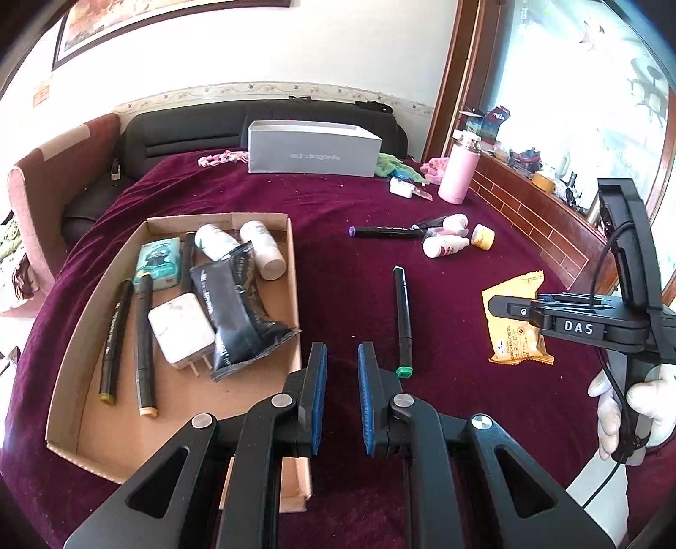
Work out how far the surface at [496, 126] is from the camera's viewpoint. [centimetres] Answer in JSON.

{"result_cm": 101.0}

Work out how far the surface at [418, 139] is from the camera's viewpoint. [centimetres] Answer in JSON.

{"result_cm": 169.4}

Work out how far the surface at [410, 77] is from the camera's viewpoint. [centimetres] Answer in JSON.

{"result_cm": 134.8}

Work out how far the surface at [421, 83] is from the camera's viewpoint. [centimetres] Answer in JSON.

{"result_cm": 138.7}

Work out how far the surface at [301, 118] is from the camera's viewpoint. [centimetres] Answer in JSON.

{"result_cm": 126.6}

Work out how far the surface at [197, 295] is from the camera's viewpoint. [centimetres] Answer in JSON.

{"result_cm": 21.7}

